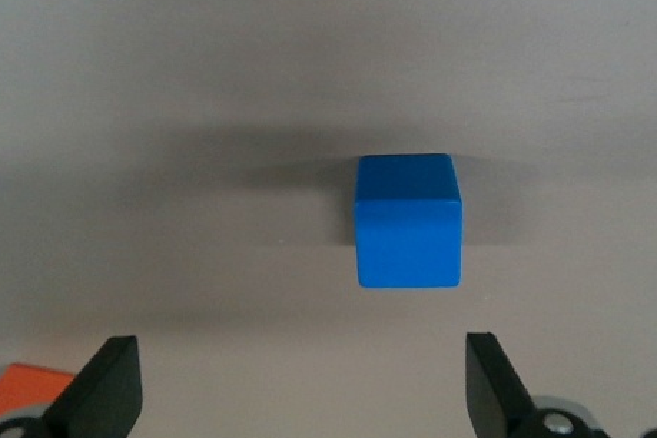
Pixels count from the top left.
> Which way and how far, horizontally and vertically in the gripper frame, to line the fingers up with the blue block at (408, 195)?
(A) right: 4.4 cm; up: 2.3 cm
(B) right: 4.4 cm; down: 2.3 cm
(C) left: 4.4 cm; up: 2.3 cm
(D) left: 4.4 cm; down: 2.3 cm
(A)
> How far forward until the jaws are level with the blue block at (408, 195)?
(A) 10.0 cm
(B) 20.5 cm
(A)
